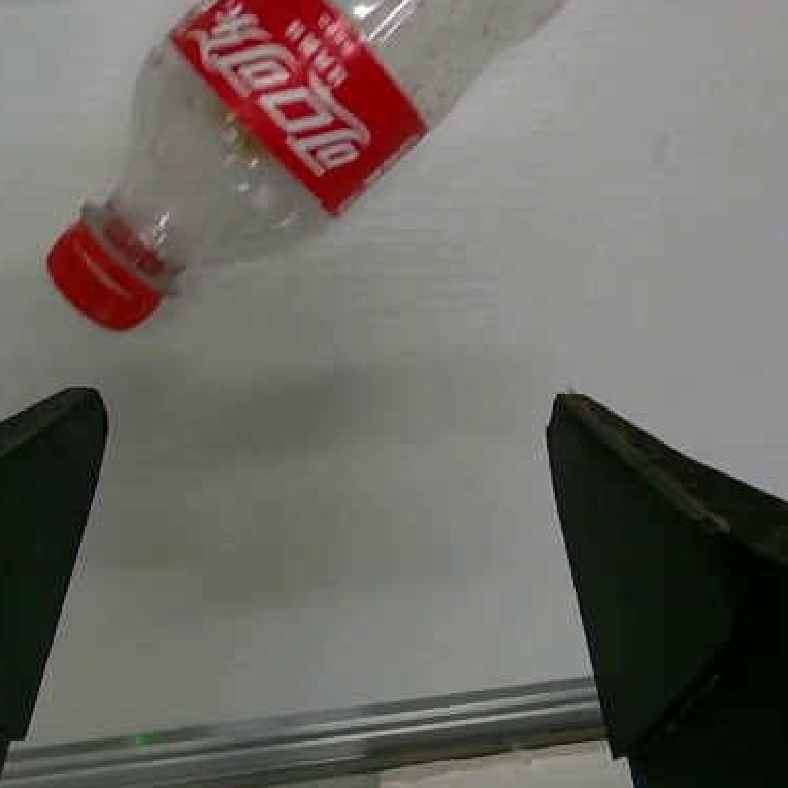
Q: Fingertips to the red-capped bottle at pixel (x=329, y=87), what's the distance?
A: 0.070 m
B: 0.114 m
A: A: 0.070 m
